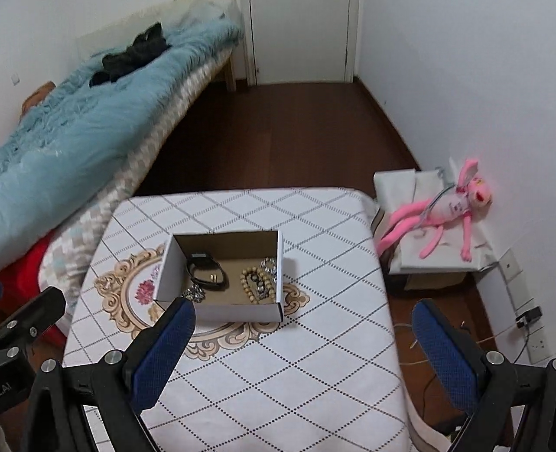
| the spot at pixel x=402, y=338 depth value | 0.730 meters. |
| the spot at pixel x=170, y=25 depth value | 1.495 meters. |
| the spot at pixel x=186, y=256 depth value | 0.443 meters. |
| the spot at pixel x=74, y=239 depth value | 0.481 meters. |
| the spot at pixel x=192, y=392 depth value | 0.308 meters. |
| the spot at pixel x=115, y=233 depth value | 0.511 meters. |
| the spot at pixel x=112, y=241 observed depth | 0.496 meters. |
